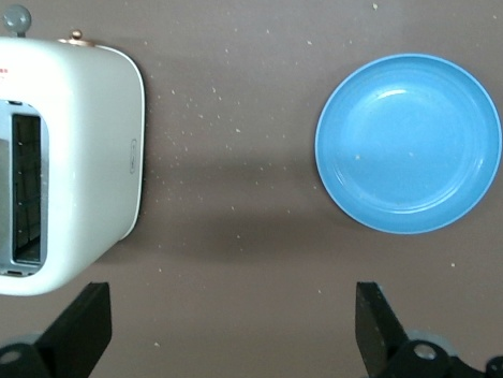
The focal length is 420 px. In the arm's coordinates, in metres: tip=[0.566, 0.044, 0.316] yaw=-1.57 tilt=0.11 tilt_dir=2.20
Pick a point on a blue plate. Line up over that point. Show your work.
Blue plate: pixel (408, 142)
Where the gripper would land: (277, 144)
Offset right in the image ~ 0.147 m
Offset up in the image ~ 0.003 m
Image right, in the arm's axes = (cos(yaw), sin(yaw)) = (cos(-1.57), sin(-1.57)) = (0.001, -1.000)
Image up, in the arm's axes = (-sin(yaw), cos(yaw)) = (1.000, 0.001)
Move = offset right * image right + offset up * image up = 0.147 * (0.001, -1.000) + 0.003 * (1.000, 0.001) = (0.003, -0.147) m
Goal = tip + move = (0.566, 0.044) + (0.003, -0.147) = (0.569, -0.103) m
Length of the move = sqrt(0.003**2 + (-0.147)**2) = 0.147 m
Lined up to begin with (within 0.02 m)? 0.147 >= 0.02, so no
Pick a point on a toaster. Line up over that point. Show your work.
Toaster: pixel (75, 161)
Where the gripper would land: (277, 144)
Offset right in the image ~ -0.159 m
Offset up in the image ~ 0.014 m (as if seen from straight overhead; perspective puts the point's pixel below the landing spot)
Image right, in the arm's axes = (cos(yaw), sin(yaw)) = (cos(-1.57), sin(-1.57)) = (0.001, -1.000)
Image up, in the arm's axes = (-sin(yaw), cos(yaw)) = (1.000, 0.001)
Move = offset right * image right + offset up * image up = -0.159 * (0.001, -1.000) + 0.014 * (1.000, 0.001) = (0.014, 0.159) m
Goal = tip + move = (0.566, 0.044) + (0.014, 0.159) = (0.580, 0.203) m
Length of the move = sqrt(0.014**2 + 0.159**2) = 0.160 m
Lined up to begin with (within 0.02 m)? 0.160 >= 0.02, so no
